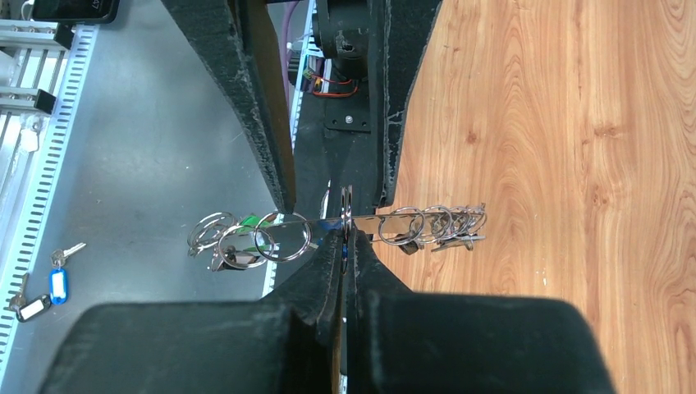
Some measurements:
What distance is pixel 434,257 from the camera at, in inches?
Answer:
17.3 inches.
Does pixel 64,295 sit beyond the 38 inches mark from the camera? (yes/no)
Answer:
No.
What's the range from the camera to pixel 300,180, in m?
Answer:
0.471 meters.
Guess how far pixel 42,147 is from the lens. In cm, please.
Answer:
52.7 centimeters.
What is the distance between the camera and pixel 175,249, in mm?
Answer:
475 millimeters.
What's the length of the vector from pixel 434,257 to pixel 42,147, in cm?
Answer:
59.5 centimeters.
